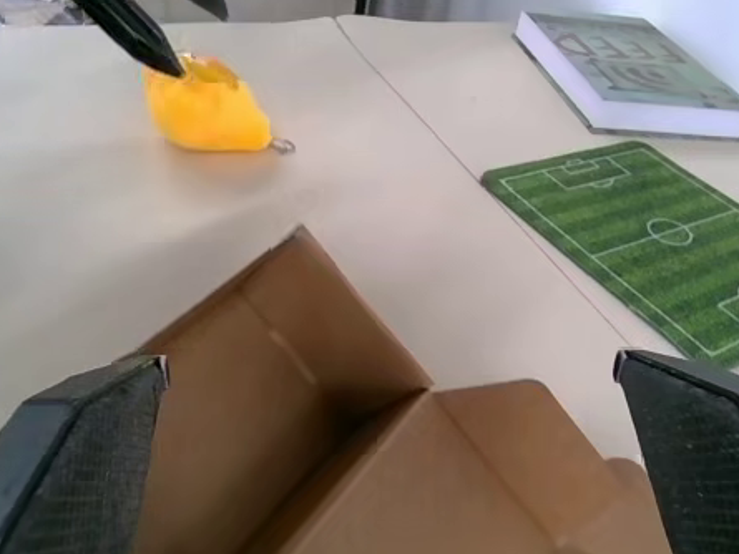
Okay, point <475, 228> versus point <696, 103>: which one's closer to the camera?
point <475, 228>

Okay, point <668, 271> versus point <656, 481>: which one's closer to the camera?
point <656, 481>

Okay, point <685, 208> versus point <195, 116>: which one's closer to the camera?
point <195, 116>

